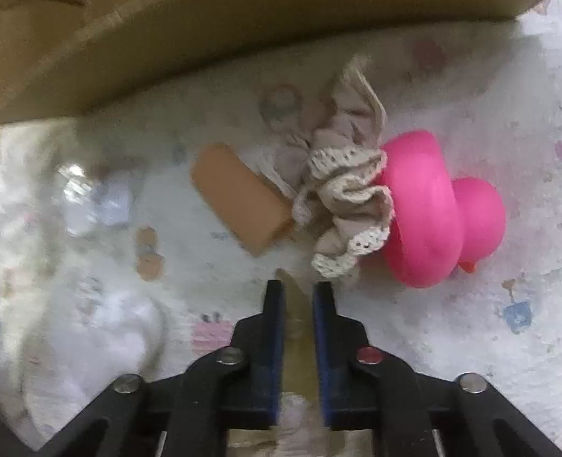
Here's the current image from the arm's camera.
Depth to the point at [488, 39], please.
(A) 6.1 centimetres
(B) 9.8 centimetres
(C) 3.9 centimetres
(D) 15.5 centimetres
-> (B)
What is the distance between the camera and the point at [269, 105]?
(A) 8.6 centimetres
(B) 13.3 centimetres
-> (B)
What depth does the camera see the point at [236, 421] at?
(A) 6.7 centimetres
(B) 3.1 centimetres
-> (A)
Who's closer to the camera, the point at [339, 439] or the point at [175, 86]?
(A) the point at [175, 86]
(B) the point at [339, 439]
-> (B)
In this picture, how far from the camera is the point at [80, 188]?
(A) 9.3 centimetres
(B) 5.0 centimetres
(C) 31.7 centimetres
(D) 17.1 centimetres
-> (D)
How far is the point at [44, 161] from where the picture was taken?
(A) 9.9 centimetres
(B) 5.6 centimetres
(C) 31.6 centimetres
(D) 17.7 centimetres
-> (D)
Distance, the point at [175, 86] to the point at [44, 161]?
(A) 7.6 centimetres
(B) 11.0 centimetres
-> (B)
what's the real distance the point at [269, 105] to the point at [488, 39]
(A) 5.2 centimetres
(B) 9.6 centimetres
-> (B)
